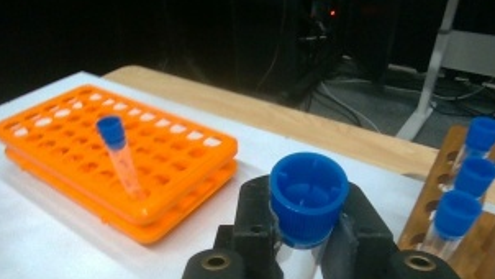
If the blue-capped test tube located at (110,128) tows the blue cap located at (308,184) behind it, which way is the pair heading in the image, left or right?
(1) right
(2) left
(2)
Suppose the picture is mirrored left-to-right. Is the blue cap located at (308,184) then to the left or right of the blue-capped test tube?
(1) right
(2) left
(2)
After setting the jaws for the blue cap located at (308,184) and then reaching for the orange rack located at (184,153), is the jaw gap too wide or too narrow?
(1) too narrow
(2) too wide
(1)
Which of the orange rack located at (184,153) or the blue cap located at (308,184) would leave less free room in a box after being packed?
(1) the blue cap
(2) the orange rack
(2)
